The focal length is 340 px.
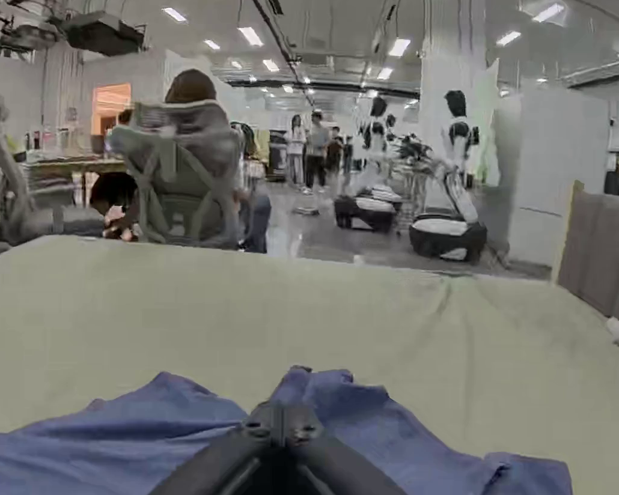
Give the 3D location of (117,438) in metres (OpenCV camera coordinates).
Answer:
(-0.226, 0.228, 0.321)

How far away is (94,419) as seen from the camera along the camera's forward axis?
1.101ft

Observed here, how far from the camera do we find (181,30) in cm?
624.3

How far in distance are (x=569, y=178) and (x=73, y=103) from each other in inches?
338.24

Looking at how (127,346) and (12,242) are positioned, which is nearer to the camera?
(127,346)

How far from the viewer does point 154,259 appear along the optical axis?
978 mm

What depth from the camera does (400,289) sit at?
90.2cm

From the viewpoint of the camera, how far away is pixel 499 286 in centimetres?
97.9

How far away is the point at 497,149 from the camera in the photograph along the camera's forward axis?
10.503ft

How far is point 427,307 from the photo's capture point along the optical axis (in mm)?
794

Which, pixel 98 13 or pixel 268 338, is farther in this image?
pixel 98 13

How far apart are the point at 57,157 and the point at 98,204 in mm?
551

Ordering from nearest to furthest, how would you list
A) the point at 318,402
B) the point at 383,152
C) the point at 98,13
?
the point at 318,402
the point at 383,152
the point at 98,13

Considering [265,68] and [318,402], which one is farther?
[265,68]

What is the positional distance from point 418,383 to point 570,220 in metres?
0.930

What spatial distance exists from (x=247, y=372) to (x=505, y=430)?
39.9 cm

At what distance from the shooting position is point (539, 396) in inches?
18.13

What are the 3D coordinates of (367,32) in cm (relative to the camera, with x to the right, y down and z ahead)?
(140.3, -498.0, 689.8)

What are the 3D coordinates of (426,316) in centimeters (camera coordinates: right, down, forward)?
(27.0, 15.7, 74.9)

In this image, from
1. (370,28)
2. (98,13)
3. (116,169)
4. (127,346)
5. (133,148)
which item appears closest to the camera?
(127,346)

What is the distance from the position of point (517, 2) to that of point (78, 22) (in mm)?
8347

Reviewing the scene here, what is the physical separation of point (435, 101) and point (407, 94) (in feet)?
6.173

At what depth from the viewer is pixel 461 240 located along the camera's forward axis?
2771 mm
